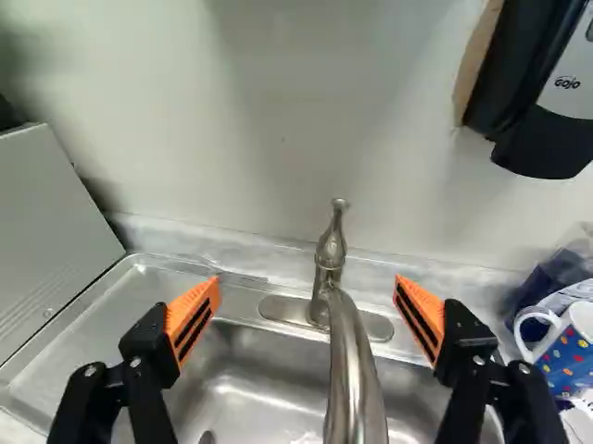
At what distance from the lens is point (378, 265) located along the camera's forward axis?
17.37 inches

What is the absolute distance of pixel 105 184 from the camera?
0.49 meters

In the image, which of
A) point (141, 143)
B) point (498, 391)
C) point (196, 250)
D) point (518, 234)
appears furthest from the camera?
point (196, 250)

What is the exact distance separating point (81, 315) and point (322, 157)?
55.5 cm

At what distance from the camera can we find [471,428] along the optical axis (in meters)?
0.08

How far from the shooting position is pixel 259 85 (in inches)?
12.33

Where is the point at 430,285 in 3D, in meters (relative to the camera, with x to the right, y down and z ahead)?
(0.247, 0.105, 0.438)

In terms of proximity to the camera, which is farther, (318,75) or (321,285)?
(321,285)

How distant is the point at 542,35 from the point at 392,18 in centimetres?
14.4

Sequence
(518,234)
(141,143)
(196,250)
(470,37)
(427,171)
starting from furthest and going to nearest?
(196,250)
(141,143)
(518,234)
(427,171)
(470,37)

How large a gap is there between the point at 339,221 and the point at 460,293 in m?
0.32

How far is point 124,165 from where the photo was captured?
0.45 m

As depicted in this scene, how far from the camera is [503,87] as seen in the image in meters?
0.22

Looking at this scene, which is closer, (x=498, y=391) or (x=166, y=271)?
(x=498, y=391)

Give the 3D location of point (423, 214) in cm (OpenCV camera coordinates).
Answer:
(20.4, -3.1, 38.2)

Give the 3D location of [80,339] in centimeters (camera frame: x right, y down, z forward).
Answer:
(-41.5, 19.7, 39.7)

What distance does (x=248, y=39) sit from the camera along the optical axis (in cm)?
28.2

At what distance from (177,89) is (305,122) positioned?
20.6cm

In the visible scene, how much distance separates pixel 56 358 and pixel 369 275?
0.58 metres

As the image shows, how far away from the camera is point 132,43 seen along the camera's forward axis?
0.31 meters

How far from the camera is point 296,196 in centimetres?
41.3

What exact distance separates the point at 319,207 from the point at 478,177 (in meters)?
0.25

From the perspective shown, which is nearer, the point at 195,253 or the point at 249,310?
the point at 249,310
